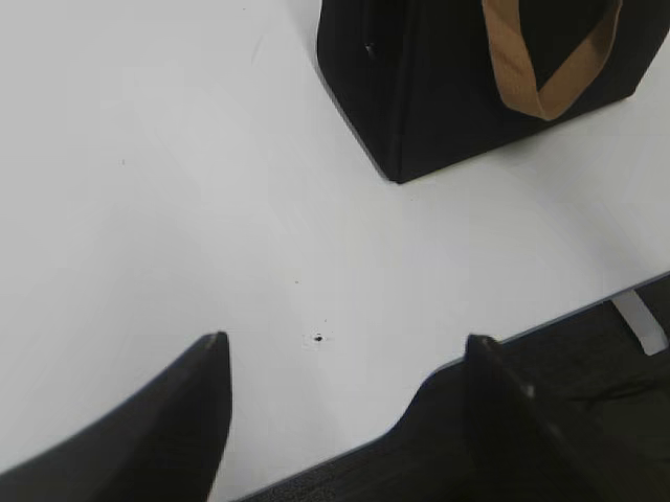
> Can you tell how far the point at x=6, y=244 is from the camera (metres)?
Depth: 0.394 metres.
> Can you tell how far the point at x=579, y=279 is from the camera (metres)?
Depth: 0.387 metres.
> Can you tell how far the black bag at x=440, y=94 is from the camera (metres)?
Depth: 0.361 metres.
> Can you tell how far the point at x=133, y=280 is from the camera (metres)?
Depth: 0.382 metres.
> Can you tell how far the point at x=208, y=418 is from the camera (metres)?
Depth: 0.102 metres.
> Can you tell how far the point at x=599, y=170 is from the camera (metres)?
Depth: 0.440 metres.
